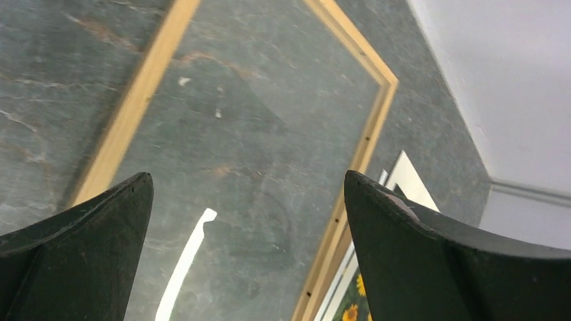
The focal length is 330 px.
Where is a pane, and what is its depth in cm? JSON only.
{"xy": [251, 129], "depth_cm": 34.7}
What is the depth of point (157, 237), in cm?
29.7
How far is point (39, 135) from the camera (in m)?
0.230
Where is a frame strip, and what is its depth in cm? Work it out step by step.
Position in the image: (143, 85)
Edges: (135, 73), (158, 84)
Size in the image = √((158 - 135)² + (84 - 73)²) = 25 px
True size ≈ 2.0 cm
Distance = focal length × true size / size in the image = 330 × 2.0 / 25 = 26.4 cm
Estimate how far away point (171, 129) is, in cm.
29.1
